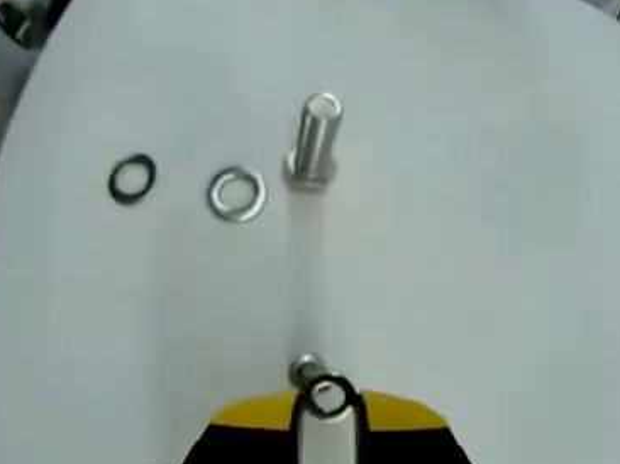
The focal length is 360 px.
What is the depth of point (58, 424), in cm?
15.2
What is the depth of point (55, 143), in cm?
20.5
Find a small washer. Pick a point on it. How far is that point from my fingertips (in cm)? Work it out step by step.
Where the fingertips would meet: pixel (327, 400), depth: about 12.5 cm
Small washer: pixel (239, 173), depth: about 21.4 cm
Forward = object depth - fingertip depth = 21.4 - 12.5 = 8.9 cm
Right of the fingertips: about -5.1 cm
Down from the fingertips: about -10.0 cm
Total distance = sqrt(forward^2 + right^2 + down^2) = sqrt(8.9^2 + (-5.1)^2 + (-10.0)^2) = 14.3 cm
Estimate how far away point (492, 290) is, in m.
0.214
